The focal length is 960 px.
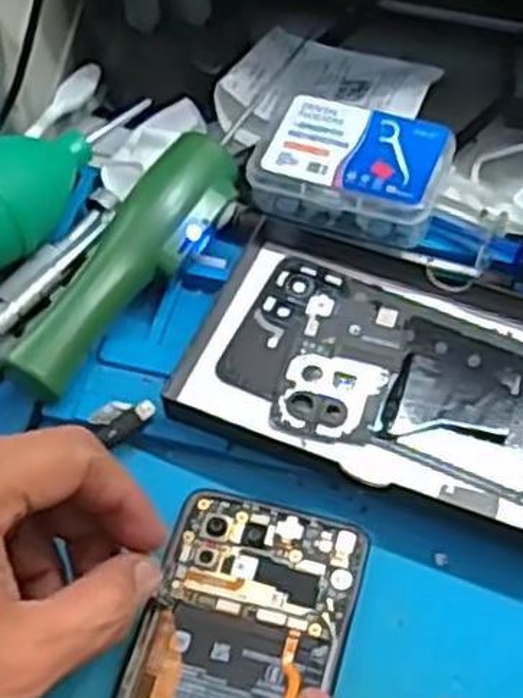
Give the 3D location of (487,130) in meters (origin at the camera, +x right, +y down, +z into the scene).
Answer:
(0.117, -0.113, 0.498)

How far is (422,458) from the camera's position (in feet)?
1.247

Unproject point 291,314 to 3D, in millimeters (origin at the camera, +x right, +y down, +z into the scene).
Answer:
(13, -15, 423)

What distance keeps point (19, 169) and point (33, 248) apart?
0.034m

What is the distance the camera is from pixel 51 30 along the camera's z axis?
485 mm

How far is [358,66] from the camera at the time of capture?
19.66 inches

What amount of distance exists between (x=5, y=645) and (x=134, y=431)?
129 mm

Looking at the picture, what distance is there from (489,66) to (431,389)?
0.674 ft

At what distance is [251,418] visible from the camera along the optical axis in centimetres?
39.6

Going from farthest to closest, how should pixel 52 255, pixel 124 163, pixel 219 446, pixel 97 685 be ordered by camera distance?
pixel 124 163 → pixel 52 255 → pixel 219 446 → pixel 97 685

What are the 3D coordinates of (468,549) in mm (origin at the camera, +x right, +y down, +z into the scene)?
(81, 79, 370)

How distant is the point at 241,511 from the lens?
1.243 ft

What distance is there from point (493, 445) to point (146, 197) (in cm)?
18.4

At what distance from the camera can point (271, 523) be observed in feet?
1.231

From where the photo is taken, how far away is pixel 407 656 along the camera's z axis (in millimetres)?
348

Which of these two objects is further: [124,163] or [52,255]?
[124,163]

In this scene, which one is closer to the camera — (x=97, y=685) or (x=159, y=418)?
(x=97, y=685)

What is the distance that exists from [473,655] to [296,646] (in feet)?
0.217

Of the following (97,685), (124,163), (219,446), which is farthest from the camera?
(124,163)

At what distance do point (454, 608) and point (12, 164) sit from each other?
262 millimetres

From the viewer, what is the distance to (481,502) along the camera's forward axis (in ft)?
1.195

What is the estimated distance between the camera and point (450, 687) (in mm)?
342

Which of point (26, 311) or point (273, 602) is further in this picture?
point (26, 311)
